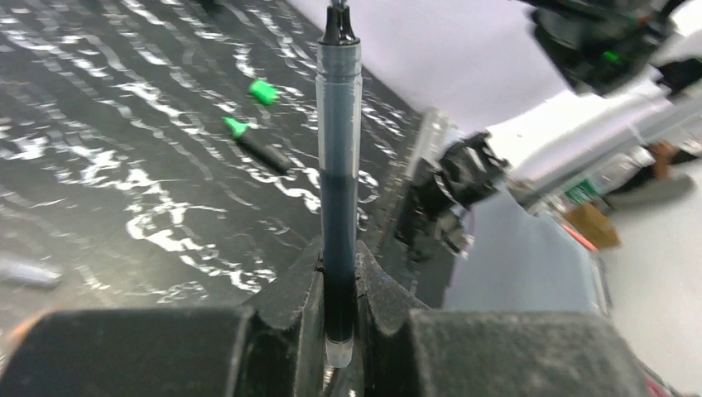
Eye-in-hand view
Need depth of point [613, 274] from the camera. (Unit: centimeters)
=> ~246.1 centimeters.
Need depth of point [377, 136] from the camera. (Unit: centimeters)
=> ~61.8 centimeters.
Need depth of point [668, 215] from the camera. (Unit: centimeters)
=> ~236.4 centimeters.
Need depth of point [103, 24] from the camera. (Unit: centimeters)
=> ~41.2 centimeters.
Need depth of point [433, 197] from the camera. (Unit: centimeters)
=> ~54.8 centimeters.
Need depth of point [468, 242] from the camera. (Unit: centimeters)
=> ~60.1 centimeters.
